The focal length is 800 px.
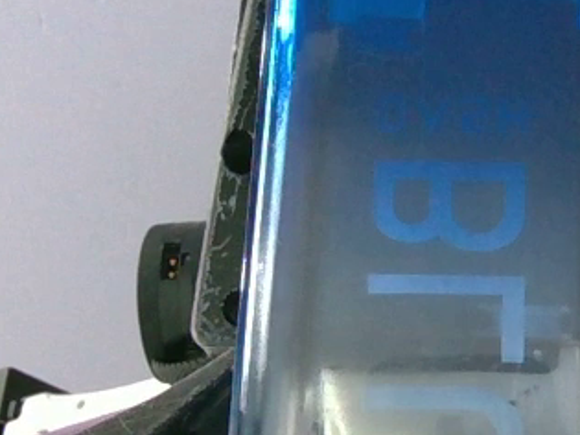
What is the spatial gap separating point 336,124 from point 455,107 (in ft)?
0.05

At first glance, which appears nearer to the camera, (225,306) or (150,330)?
(225,306)

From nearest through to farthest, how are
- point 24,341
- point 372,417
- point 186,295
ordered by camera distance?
point 372,417 → point 186,295 → point 24,341

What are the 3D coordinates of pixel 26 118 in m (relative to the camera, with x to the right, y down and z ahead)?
(-0.214, -0.081, 0.752)

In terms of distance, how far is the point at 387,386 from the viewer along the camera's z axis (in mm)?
95

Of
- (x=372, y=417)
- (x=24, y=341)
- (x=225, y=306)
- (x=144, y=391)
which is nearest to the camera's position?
(x=372, y=417)

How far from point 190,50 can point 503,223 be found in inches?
27.97

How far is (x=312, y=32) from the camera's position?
0.11 meters

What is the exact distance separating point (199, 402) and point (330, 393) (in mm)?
21

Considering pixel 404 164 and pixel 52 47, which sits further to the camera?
pixel 52 47

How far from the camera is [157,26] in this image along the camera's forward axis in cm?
77.6

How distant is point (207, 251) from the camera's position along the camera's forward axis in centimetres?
18.3

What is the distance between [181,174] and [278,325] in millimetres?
689

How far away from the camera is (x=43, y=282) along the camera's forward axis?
29.74 inches

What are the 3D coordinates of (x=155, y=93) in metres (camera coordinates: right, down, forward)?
(-0.114, -0.111, 0.777)

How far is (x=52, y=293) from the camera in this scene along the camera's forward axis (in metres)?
0.76

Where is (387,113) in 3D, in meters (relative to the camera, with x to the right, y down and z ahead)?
(0.013, -0.014, 0.106)

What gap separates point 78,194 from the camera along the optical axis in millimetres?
762

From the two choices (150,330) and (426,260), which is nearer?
(426,260)

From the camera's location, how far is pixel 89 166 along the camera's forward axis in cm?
76.4

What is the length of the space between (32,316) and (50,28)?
0.806 feet

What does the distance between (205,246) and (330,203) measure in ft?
0.27

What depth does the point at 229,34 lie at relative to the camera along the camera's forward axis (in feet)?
2.59
